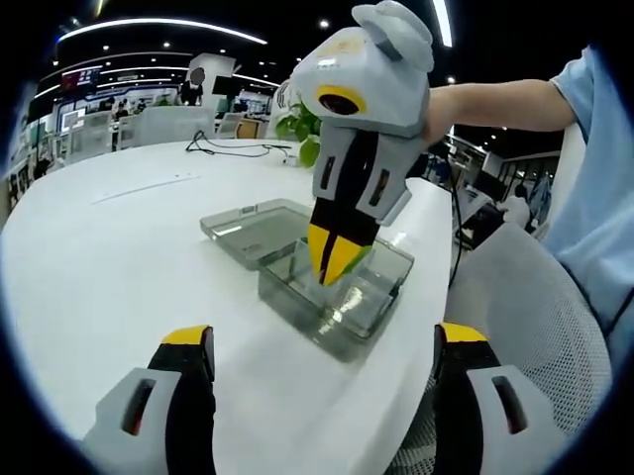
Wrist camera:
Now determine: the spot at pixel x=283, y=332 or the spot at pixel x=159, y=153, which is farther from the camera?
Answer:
the spot at pixel x=159, y=153
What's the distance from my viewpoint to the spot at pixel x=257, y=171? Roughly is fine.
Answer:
22 inches
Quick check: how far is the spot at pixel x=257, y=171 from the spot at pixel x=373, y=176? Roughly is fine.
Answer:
20 inches
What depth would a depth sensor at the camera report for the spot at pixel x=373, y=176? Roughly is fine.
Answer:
5 inches
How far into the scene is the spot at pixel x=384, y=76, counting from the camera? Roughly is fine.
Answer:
3 inches
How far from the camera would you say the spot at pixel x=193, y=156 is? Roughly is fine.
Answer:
23 inches
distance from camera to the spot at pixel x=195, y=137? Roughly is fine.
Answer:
24 inches
